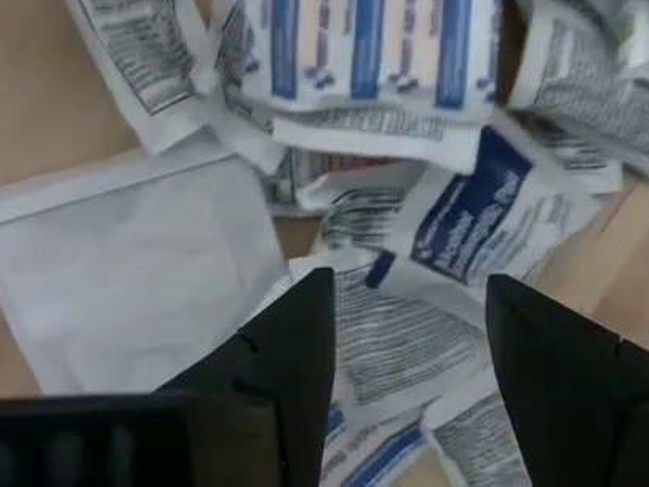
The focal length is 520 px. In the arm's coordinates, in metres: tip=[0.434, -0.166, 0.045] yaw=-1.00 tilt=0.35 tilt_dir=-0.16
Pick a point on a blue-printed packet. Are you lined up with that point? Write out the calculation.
Blue-printed packet: at (470, 224)
Spot straight below the gripper: (394, 276)
Error right in the picture ≈ 0.019 m
Error up in the picture ≈ 0.013 m
Picture right, in the arm's axes = (cos(yaw), sin(yaw)) = (cos(-1.00), sin(-1.00)) = (0.540, -0.841)
Picture up, in the arm's axes = (-sin(yaw), cos(yaw)) = (0.841, 0.540)
Move = error right × picture right + error up × picture up = 0.019 × (0.540, -0.841) + 0.013 × (0.841, 0.540) = (0.021, -0.009) m
Goal = tip + move = (0.434, -0.166) + (0.021, -0.009) = (0.455, -0.175) m
Length of the move = √(0.021² + (-0.009)²) = 0.023 m
Lined up (within 0.02 m)? 0.023 ≥ 0.02, so no
